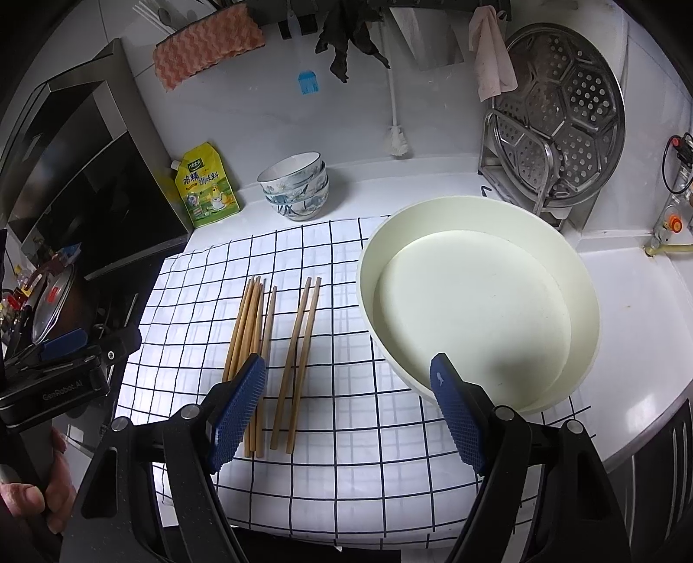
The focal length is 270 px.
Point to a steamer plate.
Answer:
[559, 113]

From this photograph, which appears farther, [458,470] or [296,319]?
[296,319]

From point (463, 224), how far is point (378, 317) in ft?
0.632

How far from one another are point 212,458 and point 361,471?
0.713 feet

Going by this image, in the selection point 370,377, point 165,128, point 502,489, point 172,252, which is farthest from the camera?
point 172,252

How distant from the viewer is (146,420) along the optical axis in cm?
28.0

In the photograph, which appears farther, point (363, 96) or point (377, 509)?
point (363, 96)

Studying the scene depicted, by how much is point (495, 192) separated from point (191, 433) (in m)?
0.579

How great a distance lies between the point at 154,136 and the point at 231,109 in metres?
0.184

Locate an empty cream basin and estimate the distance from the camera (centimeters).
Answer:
(477, 303), 29.3 centimeters

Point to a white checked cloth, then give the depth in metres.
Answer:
(347, 455), 0.240 metres

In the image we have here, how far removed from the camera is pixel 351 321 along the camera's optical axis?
33.4cm

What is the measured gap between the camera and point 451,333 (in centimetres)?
27.8

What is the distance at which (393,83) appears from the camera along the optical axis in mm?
363

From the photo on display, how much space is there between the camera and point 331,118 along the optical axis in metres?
0.423

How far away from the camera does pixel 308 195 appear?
41.1 cm

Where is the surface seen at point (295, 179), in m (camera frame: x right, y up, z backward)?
(-0.082, 0.180, -0.382)

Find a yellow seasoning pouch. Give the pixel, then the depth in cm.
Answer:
[208,186], 48.8 cm

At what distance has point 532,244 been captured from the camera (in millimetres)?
309

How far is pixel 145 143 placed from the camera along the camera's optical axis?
34.8 cm

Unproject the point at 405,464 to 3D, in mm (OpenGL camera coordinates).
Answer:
(58, -170, -224)
